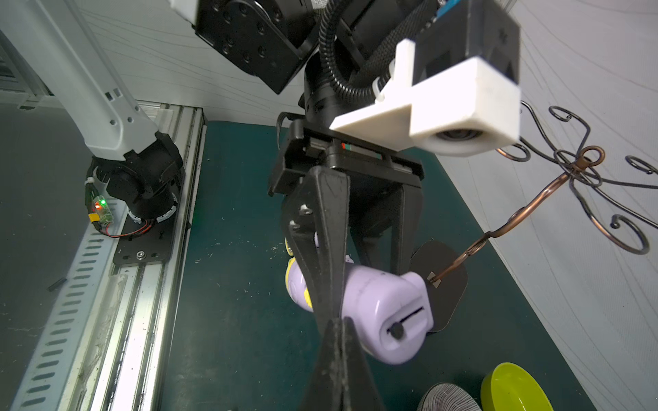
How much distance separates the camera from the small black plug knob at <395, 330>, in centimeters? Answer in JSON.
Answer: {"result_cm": 10.0}
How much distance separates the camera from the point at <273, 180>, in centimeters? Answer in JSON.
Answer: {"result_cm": 15.0}
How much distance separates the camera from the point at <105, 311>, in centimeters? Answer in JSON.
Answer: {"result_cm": 31.8}
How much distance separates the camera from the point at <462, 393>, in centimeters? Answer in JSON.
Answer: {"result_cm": 34.2}
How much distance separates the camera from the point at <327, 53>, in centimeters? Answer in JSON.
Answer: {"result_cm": 15.2}
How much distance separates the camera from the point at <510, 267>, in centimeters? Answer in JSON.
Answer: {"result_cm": 60.7}
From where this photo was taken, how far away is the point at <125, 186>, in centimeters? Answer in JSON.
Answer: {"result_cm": 32.1}
